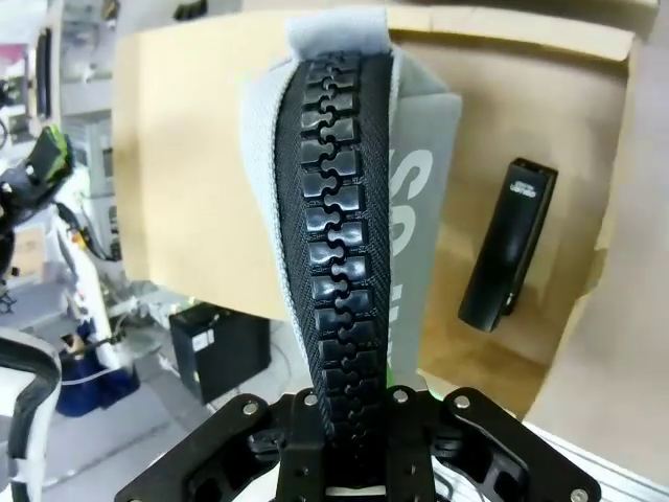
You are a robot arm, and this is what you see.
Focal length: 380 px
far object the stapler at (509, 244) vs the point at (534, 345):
the point at (534, 345)
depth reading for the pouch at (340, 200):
7.9 cm
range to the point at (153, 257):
33.5 cm
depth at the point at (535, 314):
26.9 cm
